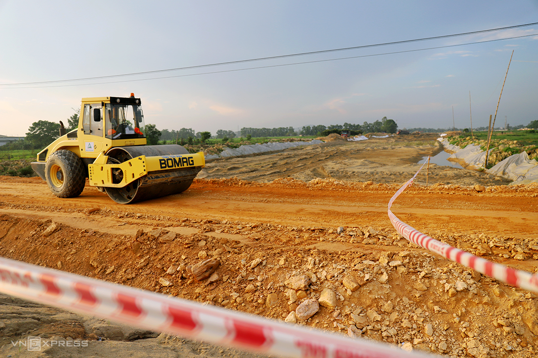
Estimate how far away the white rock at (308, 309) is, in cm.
376.0
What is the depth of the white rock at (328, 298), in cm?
381.1
